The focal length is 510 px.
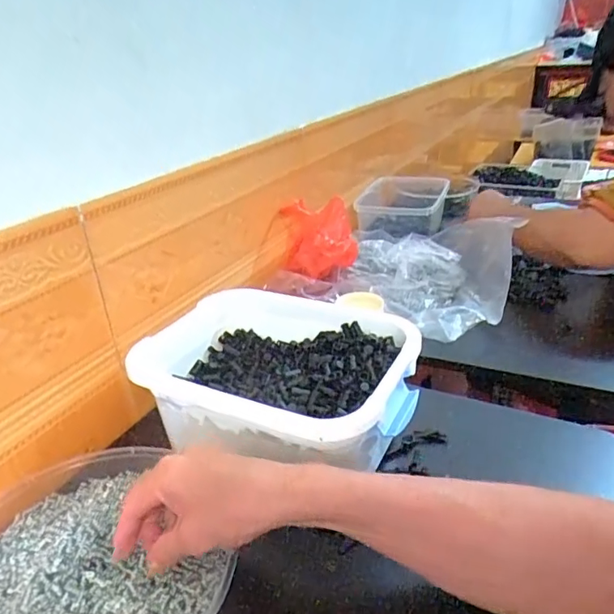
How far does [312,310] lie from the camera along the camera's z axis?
0.577 m

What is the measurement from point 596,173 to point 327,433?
2.382m

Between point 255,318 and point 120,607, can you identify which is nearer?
point 120,607

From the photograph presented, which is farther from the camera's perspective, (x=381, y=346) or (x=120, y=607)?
(x=381, y=346)

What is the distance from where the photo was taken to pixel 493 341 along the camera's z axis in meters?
0.713

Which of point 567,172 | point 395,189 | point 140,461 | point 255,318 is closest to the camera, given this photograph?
point 140,461

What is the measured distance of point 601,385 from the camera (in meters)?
0.614

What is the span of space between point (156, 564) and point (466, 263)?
2.124 ft

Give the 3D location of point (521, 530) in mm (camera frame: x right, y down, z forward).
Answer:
(143, 149, 342)

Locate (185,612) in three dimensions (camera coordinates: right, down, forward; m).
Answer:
(-0.089, 0.225, 0.379)

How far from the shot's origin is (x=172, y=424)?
0.498 m

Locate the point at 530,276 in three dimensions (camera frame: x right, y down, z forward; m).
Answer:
(0.376, -0.051, 0.863)

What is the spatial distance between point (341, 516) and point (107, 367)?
1.054 feet

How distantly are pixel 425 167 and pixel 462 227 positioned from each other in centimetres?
123.3

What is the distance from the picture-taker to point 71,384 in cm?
50.9

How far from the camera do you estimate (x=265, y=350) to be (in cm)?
59.8

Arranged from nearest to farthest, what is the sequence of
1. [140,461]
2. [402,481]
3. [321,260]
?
[402,481] < [140,461] < [321,260]

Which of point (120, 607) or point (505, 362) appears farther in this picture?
point (505, 362)

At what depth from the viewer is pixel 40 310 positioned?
0.462m

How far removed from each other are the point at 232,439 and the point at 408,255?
1.664 feet

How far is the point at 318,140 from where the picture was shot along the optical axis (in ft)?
3.120

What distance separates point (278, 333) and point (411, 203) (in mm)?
785

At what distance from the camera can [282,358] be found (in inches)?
22.08
